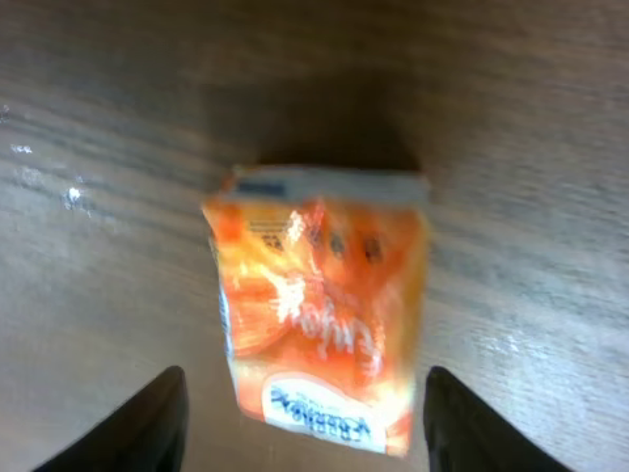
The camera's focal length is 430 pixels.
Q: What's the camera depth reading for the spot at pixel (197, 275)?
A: About 14.4 centimeters.
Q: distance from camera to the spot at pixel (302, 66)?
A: About 10.4 centimeters.
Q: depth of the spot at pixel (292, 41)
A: About 10.1 centimeters.
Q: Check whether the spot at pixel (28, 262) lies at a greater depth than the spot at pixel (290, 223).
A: Yes.
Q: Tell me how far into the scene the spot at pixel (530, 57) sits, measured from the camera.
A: About 9.1 centimeters.
